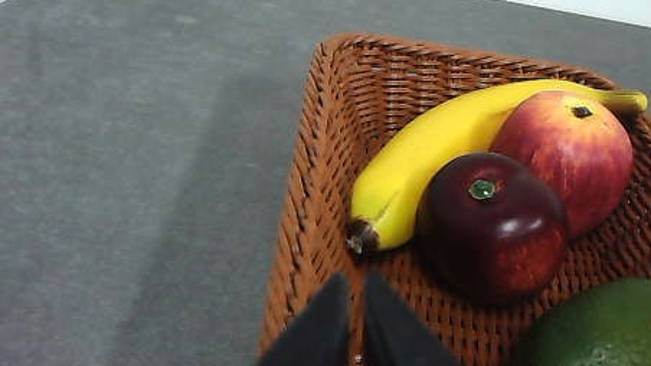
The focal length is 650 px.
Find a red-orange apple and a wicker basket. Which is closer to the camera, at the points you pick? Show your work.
Red-orange apple: pixel (568, 156), depth ≈ 31.5 cm
Wicker basket: pixel (317, 163), depth ≈ 28.0 cm
Comparison: 28.0 < 31.5
Closer to the camera: wicker basket
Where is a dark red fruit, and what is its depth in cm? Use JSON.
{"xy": [493, 226], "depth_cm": 26.3}
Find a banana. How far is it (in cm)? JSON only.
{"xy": [441, 147], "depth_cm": 32.9}
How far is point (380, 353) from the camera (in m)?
0.095
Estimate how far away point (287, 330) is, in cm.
9.9
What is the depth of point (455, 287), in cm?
28.9
